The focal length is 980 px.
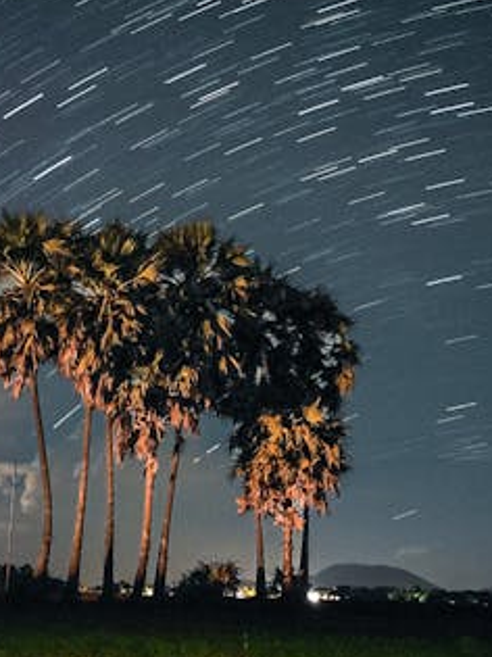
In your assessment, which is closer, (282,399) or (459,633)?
(459,633)

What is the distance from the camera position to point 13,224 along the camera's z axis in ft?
147

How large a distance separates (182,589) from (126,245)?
1907 cm

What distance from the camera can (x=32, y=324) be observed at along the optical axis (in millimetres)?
44257

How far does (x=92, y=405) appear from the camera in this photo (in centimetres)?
4612

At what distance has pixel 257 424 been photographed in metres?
52.2

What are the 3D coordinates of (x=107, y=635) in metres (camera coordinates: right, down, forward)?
(-3.26, 7.10, 23.49)

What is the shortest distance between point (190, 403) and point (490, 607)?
68.3 feet

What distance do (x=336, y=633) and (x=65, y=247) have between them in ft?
76.4

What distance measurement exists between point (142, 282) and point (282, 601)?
1703 cm

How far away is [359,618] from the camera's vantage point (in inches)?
1581

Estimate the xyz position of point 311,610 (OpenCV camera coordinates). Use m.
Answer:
(2.86, 12.64, 46.37)

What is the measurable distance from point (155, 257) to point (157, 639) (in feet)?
86.9

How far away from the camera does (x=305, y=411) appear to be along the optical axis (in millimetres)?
51539

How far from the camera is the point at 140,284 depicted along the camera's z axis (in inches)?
1821

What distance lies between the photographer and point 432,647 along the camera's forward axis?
2315cm

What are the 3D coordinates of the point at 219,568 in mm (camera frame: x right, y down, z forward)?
(-1972, 16832, 71541)

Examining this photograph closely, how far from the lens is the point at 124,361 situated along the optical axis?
46.6 metres

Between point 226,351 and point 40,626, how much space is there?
2361 cm

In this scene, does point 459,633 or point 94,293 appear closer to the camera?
point 459,633
